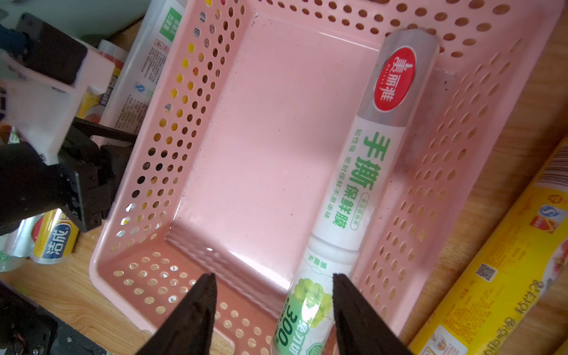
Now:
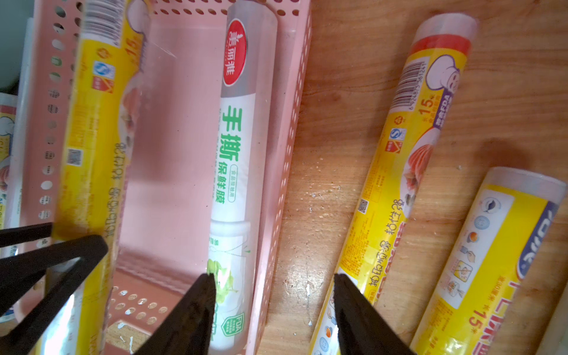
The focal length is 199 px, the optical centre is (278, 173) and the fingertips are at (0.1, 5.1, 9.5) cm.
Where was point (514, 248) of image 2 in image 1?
out of view
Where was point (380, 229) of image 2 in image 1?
[510, 305]
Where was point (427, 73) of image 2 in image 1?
out of view
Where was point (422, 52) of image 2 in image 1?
out of view
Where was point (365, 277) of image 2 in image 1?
[479, 349]
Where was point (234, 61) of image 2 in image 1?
[395, 89]
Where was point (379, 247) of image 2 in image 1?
[502, 322]
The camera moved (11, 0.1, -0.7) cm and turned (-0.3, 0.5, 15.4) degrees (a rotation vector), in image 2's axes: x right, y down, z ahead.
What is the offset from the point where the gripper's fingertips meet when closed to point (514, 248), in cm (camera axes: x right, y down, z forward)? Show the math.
Same point in image 1: out of view, so can't triangulate
Estimated depth: about 13.9 cm
Right of the camera: about 16.5 cm
Down from the camera: about 4.9 cm
Offset = (right, down, depth) - fingertips = (16.5, 4.9, 13.9) - (0.1, 5.1, 9.5) = (16.4, -0.2, 4.4) cm
Is that point where the fingertips would close? no
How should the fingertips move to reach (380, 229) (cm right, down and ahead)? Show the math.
Same point in image 1: (510, 305)
Lens distortion: small
Without the rotation = (510, 305) rotated by (0.3, -0.5, -15.4) degrees = (531, 237)
Disparity in x = 531 - 380 = 151 px
Pixels from centre = 531 - 278 = 253 px
Depth = (focal length * move right - pixels from centre * move ahead) / disparity = (199 * 11 - 253 * (-0.7)) / 151 = (2189 - (-177.1)) / 151 = 2366.1 / 151 = 15.7 cm
Right of the camera: about 8.1 cm
Down from the camera: about 4.1 cm
Offset = (right, down, depth) - fingertips = (8.1, 4.1, 15.7) - (0.1, 5.1, 9.5) = (8.0, -1.0, 6.2) cm
Is that point where the fingertips would close? no
